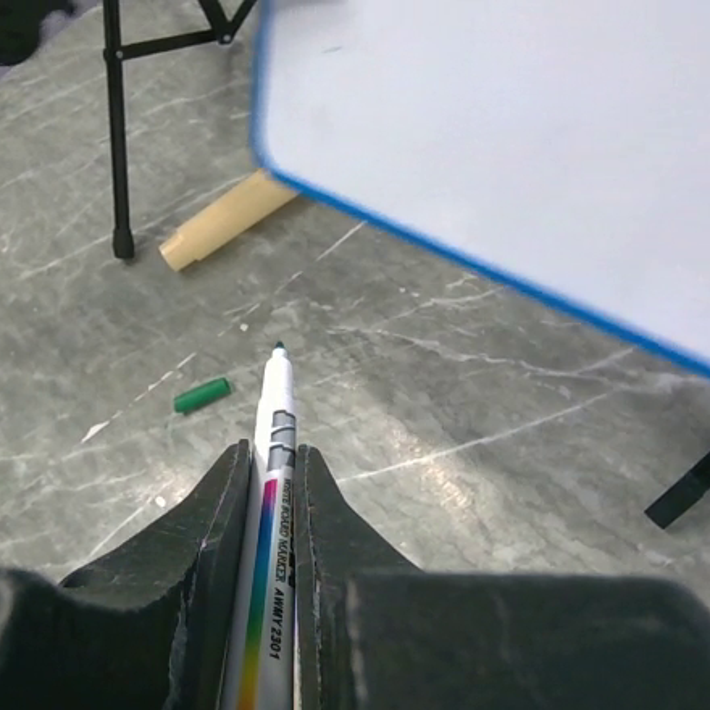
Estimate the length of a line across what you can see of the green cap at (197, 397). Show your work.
Physical size ≈ 4.4 cm
Edge pixels: (174, 409), (227, 383)
Size in pixels = sqrt((227 - 174)^2 + (409 - 383)^2) = 59 px
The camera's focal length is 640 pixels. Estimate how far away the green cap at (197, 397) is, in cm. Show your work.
Distance from the camera = focal length * physical size / size in pixels = 640 * 4.4 / 59 = 47.7 cm
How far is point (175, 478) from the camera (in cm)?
44.8
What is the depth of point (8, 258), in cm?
60.1
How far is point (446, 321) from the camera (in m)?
0.433
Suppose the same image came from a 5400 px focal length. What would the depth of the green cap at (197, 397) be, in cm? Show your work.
Distance from the camera = focal length * physical size / size in pixels = 5400 * 4.4 / 59 = 402.7 cm
